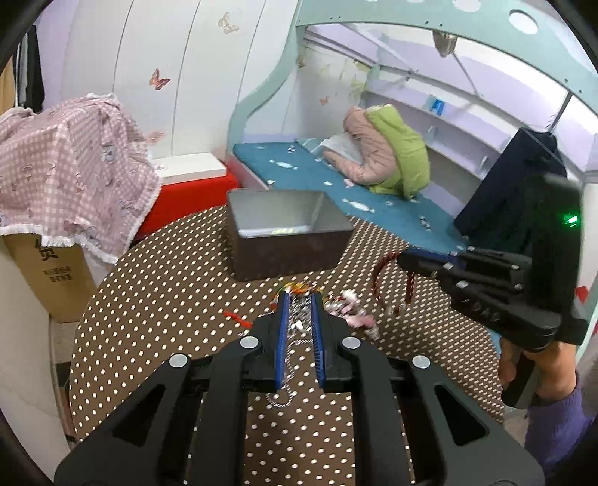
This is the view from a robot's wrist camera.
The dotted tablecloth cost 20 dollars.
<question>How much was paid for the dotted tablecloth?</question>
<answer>The dotted tablecloth cost 20 dollars.</answer>
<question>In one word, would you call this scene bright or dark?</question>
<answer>Bright</answer>
<question>Please tell me the depth of the brown white-dotted cloth at pixel (167, 292) as seen from the camera. Answer in a sentence.</question>
<answer>It's about 217 millimetres away.</answer>
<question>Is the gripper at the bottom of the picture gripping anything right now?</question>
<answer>No, its jaws are open with nothing clearly held between them.</answer>
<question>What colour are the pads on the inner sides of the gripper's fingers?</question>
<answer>Blue</answer>
